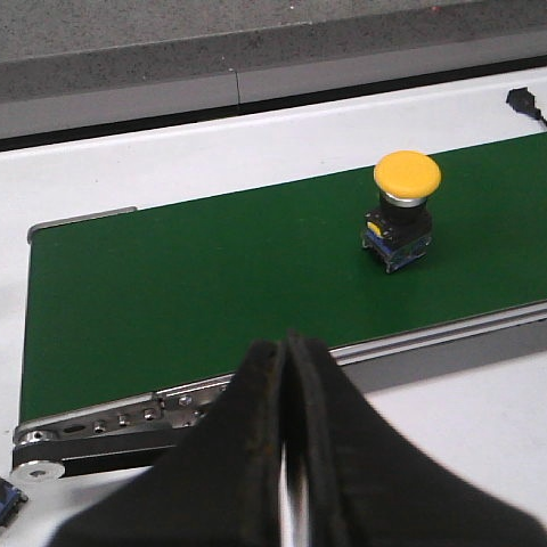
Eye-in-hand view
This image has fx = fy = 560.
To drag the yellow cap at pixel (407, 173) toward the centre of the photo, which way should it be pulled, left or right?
left

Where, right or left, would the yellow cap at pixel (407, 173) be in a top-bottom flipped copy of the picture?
right

